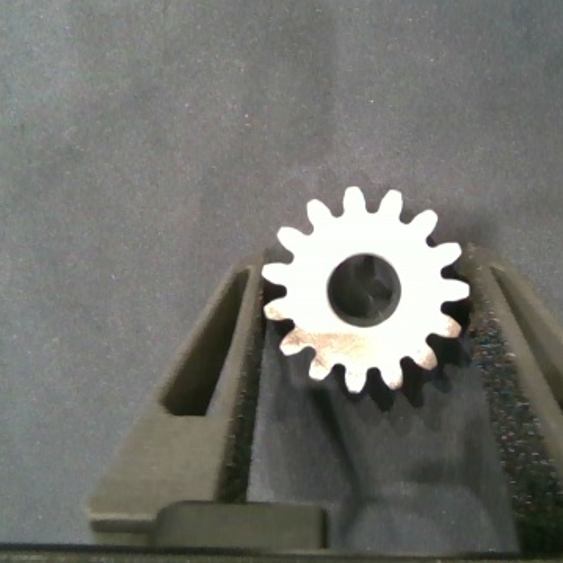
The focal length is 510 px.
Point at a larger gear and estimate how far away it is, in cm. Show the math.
Pixel: (361, 344)
Opposite edges: (353, 187), (374, 367)
Size in the image = sqrt((374 - 353)**2 + (367 - 187)**2) = 181 px
Real size ~ 3.7 cm
Depth = focal length * real size / size in the image = 510 * 3.7 / 181 = 10.4 cm
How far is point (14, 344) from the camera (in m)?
0.138
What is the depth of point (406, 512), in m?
0.135
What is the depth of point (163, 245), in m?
0.135
